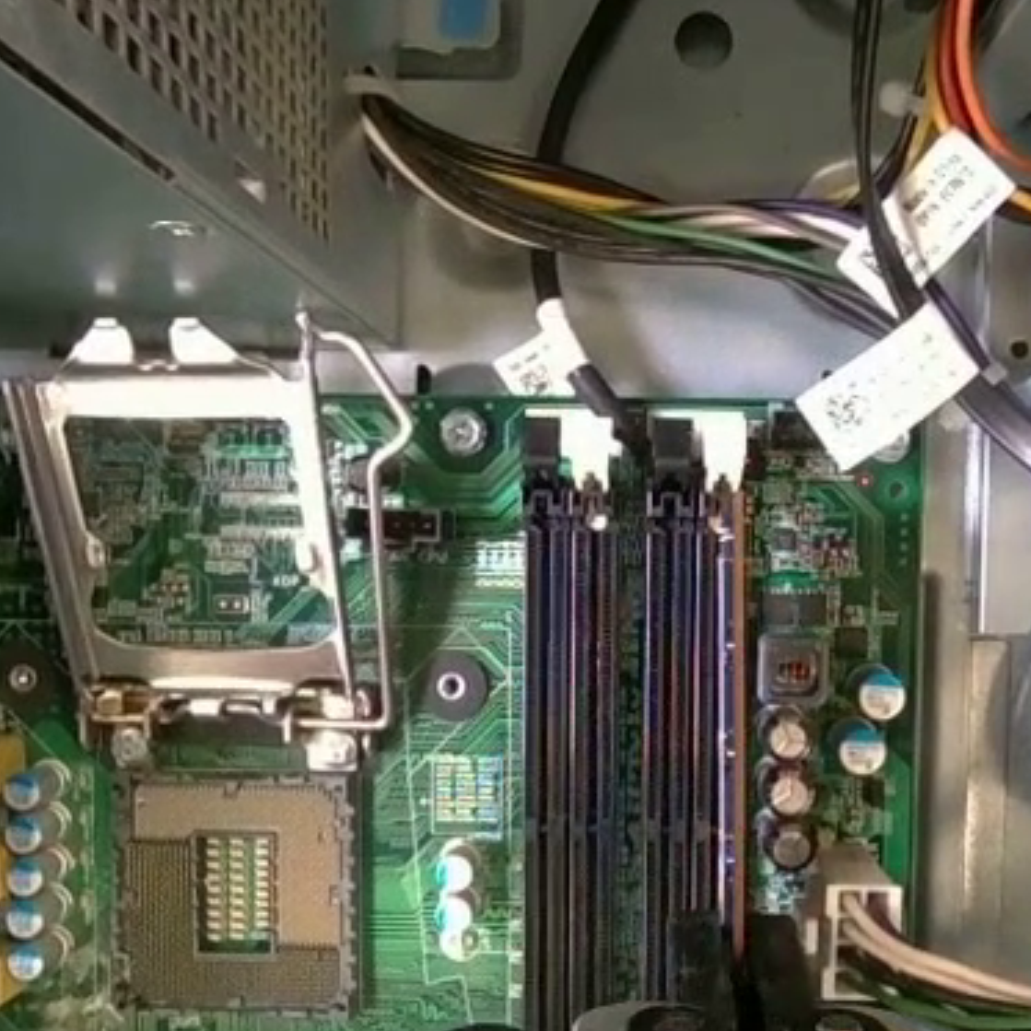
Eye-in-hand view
Side to side, the width of the open processor socket is about 0.041 m.
Relative to the camera, the open processor socket sits at a depth of 0.190 m.
